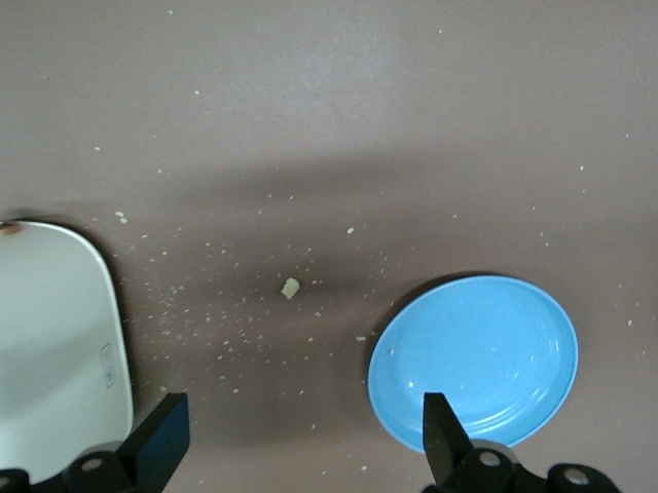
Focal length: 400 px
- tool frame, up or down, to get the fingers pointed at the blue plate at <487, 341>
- down
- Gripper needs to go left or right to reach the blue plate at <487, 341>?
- right
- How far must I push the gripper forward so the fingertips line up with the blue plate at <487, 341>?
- 21.7 centimeters
